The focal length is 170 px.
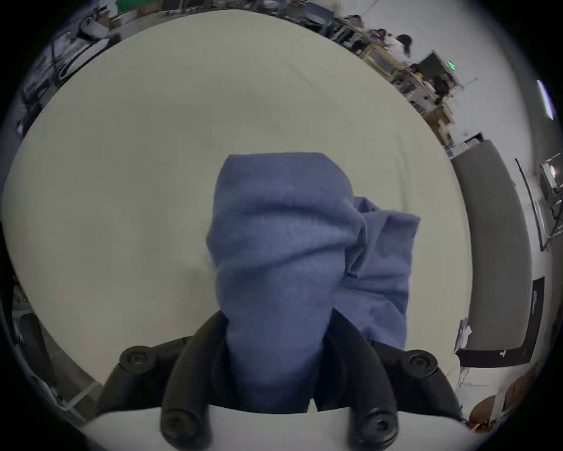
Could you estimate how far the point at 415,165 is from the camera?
31.5 centimetres

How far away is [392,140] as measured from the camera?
293 millimetres

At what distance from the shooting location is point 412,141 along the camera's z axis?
1.193 feet

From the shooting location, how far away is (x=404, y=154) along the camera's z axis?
302 millimetres

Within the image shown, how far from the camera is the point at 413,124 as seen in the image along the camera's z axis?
460 millimetres

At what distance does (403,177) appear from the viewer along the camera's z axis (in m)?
0.264

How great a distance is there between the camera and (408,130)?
38.9 cm

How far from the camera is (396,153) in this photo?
28.1 centimetres

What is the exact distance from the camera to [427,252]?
0.263 meters
